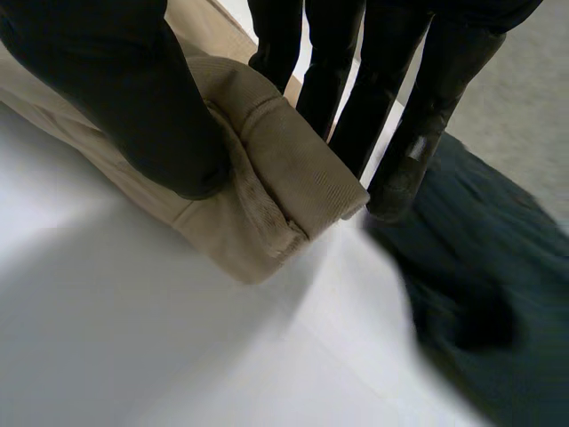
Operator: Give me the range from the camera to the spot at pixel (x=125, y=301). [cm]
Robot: roughly 14.0 centimetres
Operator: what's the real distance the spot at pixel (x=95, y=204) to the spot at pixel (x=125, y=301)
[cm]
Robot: roughly 4.5 centimetres
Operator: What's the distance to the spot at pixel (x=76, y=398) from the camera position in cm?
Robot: roughly 11.5 centimetres
